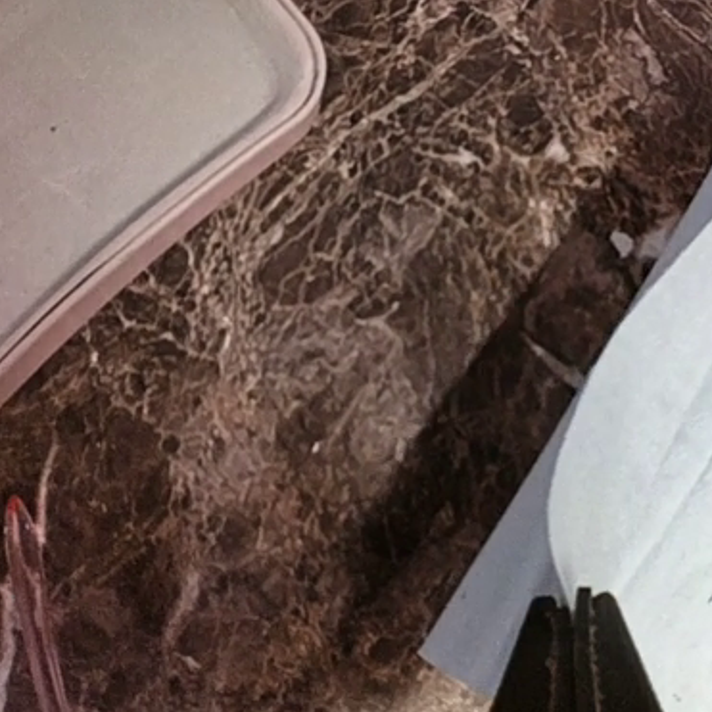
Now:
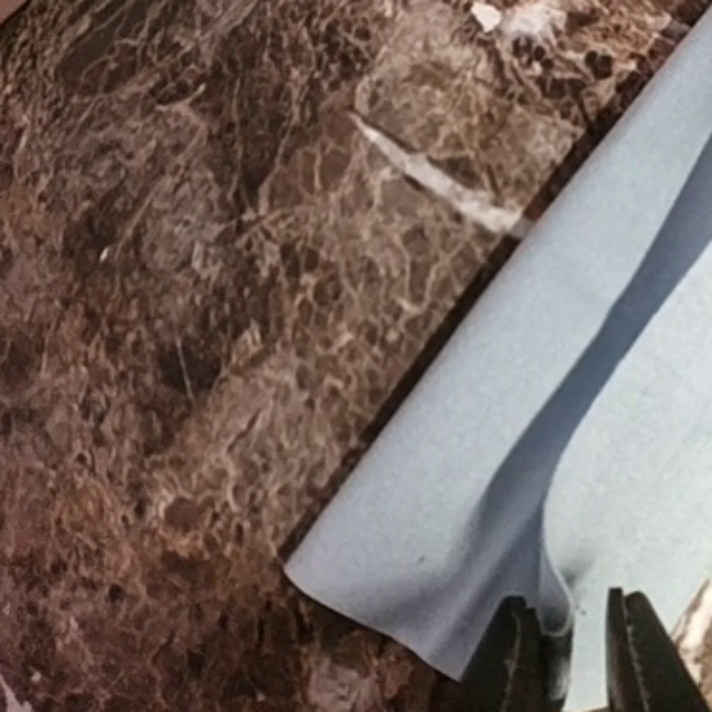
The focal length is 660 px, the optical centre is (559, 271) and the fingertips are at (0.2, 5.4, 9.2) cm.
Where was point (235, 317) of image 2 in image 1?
[432, 499]
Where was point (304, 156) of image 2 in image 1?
[485, 369]
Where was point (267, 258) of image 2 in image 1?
[458, 452]
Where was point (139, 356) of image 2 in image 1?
[350, 530]
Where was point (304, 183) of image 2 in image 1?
[486, 391]
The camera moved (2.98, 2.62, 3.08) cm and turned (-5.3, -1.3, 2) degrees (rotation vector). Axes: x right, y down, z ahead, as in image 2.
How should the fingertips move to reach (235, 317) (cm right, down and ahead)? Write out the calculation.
In image 1: (432, 499)
Lens distortion: too large to triangulate
Depth by eye ≈ 9.3 cm
Right of the camera ≈ -5.0 cm
Down from the camera ≈ 0.7 cm
From the fingertips = (right, down, depth) − fingertips = (-5.0, 0.7, 9.3) − (0.2, 5.4, 9.2) = (-5.2, -4.7, 0.1) cm
Is that point where the fingertips would close? no
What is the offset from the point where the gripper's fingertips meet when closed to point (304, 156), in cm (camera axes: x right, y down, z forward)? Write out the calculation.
In image 1: (485, 369)
Lens distortion: too large to triangulate
Depth by eye ≈ 9.9 cm
Right of the camera ≈ -4.1 cm
Down from the camera ≈ -1.8 cm
From the fingertips = (right, down, depth) − fingertips = (-4.1, -1.8, 9.9) − (0.2, 5.4, 9.2) = (-4.3, -7.2, 0.7) cm
Is that point where the fingertips would close? no
